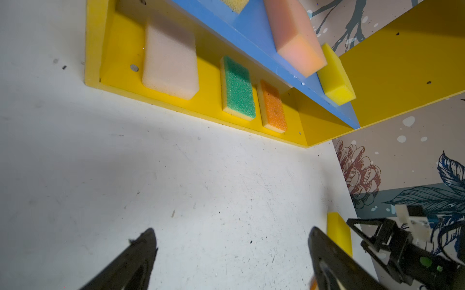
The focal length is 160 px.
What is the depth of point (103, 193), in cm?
16.2
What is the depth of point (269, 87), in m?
0.406
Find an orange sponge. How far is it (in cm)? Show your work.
Location: (273, 119)
Edges: (265, 81), (276, 131)
Span in the image = sqrt((276 - 265)^2 + (131 - 81)^2) = 51 px
True span: about 12.0 cm
Depth = focal length * true span / span in the image = 160 * 12.0 / 51 = 37.6 cm
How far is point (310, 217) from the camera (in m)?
0.391
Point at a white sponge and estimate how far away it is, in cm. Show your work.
Location: (170, 76)
Edges: (144, 55), (196, 58)
Span in the image = sqrt((196 - 144)^2 + (58 - 55)^2) = 52 px
True span: about 7.4 cm
Depth = focal length * true span / span in the image = 160 * 7.4 / 52 = 22.8 cm
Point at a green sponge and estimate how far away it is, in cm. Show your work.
Location: (236, 86)
Edges: (235, 62), (239, 117)
Span in the image = sqrt((239 - 235)^2 + (117 - 62)^2) = 55 px
True span: about 11.4 cm
Depth = focal length * true span / span in the image = 160 * 11.4 / 55 = 33.2 cm
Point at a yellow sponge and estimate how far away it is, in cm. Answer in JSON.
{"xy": [336, 86], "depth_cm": 26.2}
